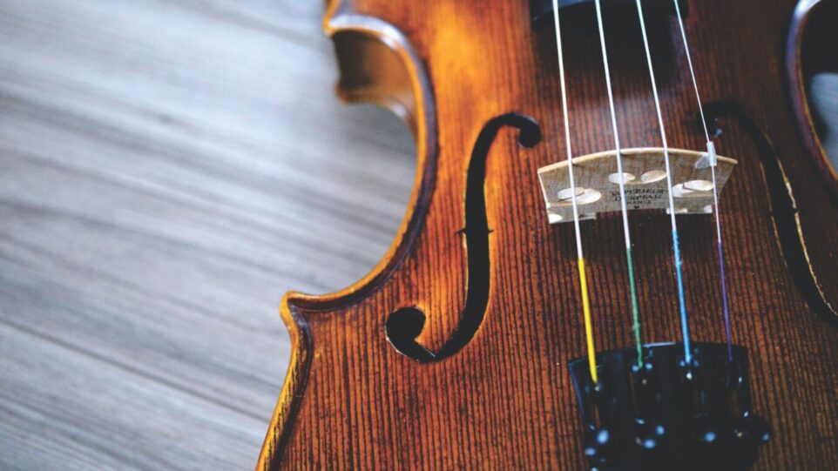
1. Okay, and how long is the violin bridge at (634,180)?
42mm
